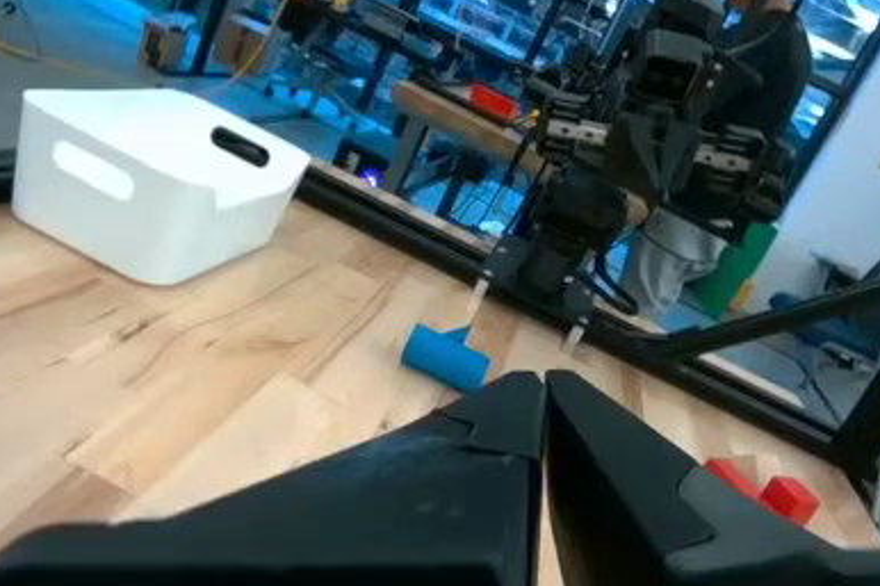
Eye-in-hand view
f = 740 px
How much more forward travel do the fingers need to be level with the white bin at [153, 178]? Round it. 0.35 metres from the fingertips.
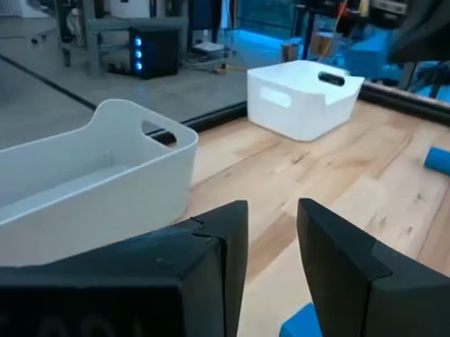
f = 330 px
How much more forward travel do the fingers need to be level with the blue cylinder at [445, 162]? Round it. 0.33 metres from the fingertips.
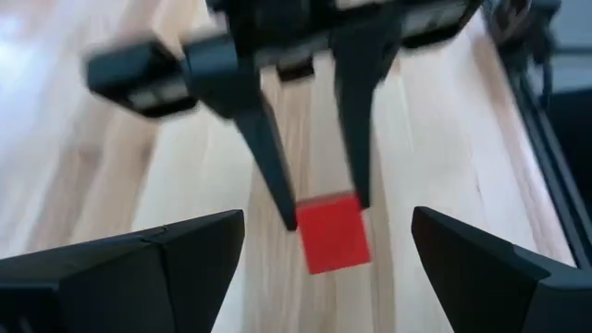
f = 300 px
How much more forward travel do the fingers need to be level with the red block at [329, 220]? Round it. 0.02 metres from the fingertips.
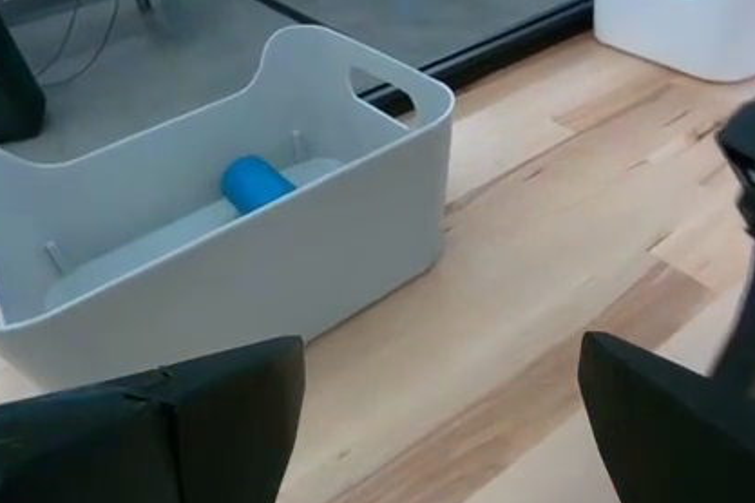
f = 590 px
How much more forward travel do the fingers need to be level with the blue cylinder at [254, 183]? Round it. 0.21 metres from the fingertips.
